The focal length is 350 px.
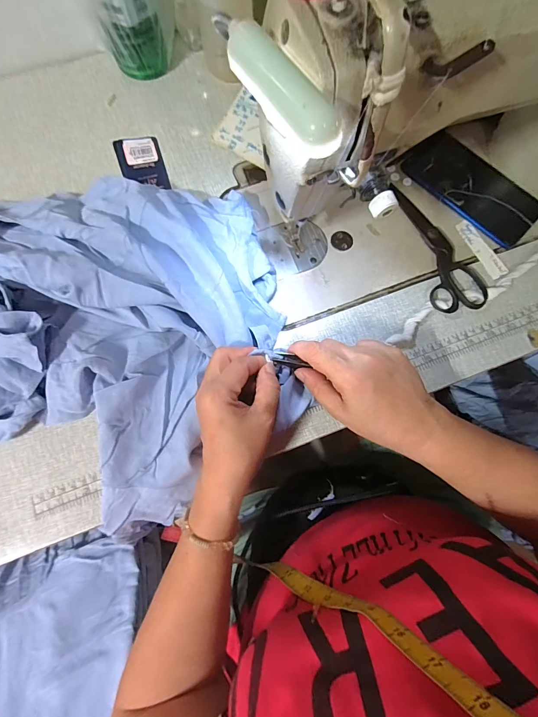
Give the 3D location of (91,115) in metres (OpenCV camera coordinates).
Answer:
(-0.215, -0.295, 0.418)

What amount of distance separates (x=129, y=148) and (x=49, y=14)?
0.171 metres

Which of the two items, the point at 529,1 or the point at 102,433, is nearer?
the point at 529,1

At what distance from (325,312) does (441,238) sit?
0.503ft

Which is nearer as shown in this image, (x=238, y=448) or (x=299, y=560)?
(x=238, y=448)

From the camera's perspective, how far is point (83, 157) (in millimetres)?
407

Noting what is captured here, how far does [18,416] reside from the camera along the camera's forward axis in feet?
1.029

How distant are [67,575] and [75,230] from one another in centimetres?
45.6

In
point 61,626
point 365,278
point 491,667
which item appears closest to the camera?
point 491,667

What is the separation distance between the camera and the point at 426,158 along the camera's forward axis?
401 mm

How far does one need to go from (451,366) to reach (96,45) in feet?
1.856

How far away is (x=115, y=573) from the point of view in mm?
489

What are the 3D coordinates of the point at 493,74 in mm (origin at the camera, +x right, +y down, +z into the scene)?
(132, -168, 204)

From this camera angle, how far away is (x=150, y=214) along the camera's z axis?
336mm

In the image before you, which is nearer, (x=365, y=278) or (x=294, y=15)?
(x=294, y=15)

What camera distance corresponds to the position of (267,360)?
12.27 inches

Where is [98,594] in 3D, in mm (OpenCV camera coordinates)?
(-233, 323, 474)

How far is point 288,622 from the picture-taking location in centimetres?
25.6

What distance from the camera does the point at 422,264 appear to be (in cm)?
38.3

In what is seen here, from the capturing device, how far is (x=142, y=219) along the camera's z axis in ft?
1.112

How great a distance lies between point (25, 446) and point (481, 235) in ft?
1.735

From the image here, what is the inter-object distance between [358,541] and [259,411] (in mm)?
163

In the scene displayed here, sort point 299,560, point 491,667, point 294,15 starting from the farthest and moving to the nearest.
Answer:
point 299,560
point 491,667
point 294,15
